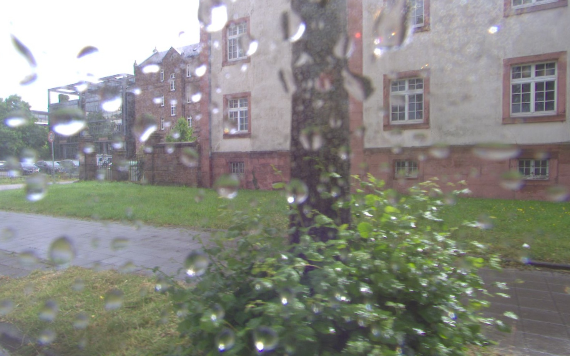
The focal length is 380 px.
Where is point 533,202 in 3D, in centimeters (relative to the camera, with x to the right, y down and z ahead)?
(660, 62, 1065)

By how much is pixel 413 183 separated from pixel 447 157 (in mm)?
1425

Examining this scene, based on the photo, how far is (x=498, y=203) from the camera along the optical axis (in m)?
10.5

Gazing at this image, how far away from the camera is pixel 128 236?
6959 mm

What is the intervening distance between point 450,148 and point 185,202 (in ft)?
29.8

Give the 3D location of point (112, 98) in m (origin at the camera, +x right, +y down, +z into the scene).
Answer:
(-32.04, -14.27, 67.64)

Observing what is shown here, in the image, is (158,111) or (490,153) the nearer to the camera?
(490,153)

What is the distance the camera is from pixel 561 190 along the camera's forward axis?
12121 millimetres

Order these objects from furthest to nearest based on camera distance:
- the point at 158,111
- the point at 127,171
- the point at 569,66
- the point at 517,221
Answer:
the point at 158,111 → the point at 127,171 → the point at 569,66 → the point at 517,221

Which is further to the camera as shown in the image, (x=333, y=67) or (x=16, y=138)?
(x=16, y=138)

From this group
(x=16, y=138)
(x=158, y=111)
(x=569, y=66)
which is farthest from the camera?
(x=16, y=138)

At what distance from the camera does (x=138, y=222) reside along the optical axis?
324 inches

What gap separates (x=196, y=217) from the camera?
8.40 meters

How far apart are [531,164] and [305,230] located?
9375mm

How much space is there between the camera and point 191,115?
59027mm

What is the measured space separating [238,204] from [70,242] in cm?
454

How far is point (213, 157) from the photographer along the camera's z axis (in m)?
18.2

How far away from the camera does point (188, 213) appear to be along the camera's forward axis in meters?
8.78

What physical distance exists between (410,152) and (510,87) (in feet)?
11.7

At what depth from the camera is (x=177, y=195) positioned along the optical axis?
42.1 feet

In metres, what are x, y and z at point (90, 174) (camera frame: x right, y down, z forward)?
(-12.26, -0.19, 22.89)

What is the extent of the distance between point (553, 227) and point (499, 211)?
5.79ft

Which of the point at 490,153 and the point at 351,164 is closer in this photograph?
the point at 351,164
